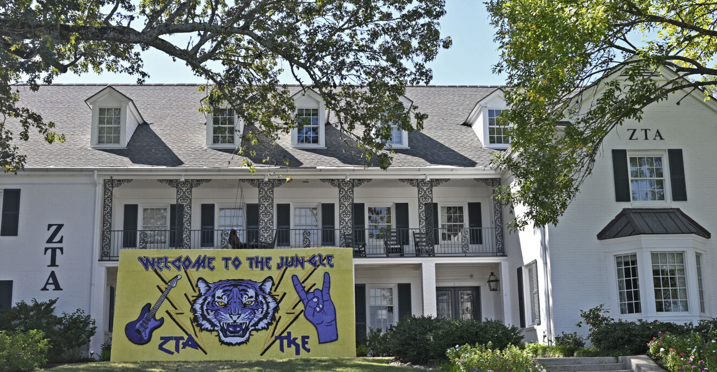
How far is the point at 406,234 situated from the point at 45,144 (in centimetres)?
1098

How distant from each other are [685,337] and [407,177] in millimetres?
9334

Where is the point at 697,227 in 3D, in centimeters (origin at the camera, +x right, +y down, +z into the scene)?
(855, 102, 2094)

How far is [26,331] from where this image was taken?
1905cm

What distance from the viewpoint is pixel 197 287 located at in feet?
59.5

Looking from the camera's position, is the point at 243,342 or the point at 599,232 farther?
the point at 599,232

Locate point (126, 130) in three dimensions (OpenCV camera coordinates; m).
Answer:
(-6.94, -1.66, 23.63)

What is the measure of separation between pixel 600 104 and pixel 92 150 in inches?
561

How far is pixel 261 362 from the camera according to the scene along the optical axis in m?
17.0

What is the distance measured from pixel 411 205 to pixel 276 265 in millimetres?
6966

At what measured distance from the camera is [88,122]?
24.8m

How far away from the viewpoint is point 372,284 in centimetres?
2413

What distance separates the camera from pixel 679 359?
14608 mm

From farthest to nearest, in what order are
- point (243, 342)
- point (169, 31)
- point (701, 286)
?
1. point (701, 286)
2. point (243, 342)
3. point (169, 31)

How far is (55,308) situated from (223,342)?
21.1ft

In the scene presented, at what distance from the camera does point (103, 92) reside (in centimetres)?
2327

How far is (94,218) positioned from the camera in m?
21.8

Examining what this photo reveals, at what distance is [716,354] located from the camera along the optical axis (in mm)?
14374

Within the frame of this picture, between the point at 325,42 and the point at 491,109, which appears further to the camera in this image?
the point at 491,109

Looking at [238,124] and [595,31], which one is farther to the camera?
[238,124]

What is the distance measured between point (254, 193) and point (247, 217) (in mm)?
775

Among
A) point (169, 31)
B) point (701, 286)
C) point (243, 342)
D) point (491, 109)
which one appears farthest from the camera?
point (491, 109)

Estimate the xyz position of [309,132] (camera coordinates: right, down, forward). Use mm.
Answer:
(-1507, -1654, 24671)
